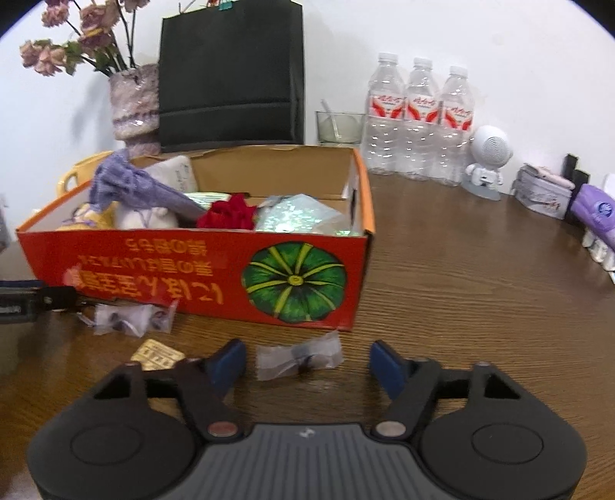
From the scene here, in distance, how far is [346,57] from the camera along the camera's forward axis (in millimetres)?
398

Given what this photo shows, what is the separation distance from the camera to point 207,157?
33.8cm

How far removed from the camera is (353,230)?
19.9 cm

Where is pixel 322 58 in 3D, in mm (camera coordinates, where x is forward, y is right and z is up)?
(407, 26, 398)

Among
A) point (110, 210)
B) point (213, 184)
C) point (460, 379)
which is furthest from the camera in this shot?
point (213, 184)

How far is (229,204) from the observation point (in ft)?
0.75

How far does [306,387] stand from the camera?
0.490 feet

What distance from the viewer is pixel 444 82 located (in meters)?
0.38

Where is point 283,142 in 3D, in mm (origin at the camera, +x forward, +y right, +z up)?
(409, -38, 210)

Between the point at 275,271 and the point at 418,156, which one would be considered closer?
the point at 275,271

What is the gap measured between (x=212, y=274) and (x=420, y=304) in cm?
15.0

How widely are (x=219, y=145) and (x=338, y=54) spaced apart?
27.3 centimetres

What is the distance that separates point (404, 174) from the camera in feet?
1.56

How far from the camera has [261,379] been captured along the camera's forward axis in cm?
14.9

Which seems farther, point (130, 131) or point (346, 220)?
point (130, 131)

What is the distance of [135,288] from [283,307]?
111mm

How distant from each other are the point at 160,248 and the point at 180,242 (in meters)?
0.02

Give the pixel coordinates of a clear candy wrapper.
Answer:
(300, 356)
